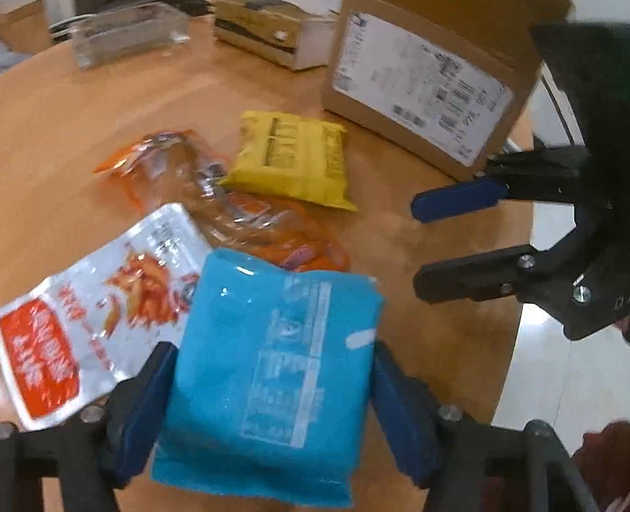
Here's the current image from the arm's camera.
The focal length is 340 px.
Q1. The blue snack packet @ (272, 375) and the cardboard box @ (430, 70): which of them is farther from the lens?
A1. The cardboard box

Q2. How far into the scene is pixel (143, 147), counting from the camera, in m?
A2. 0.190m

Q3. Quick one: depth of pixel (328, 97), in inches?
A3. 10.2in

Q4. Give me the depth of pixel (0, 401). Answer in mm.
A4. 98mm

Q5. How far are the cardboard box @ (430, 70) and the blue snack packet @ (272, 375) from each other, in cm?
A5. 21.4cm

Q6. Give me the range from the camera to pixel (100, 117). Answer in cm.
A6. 23.6cm

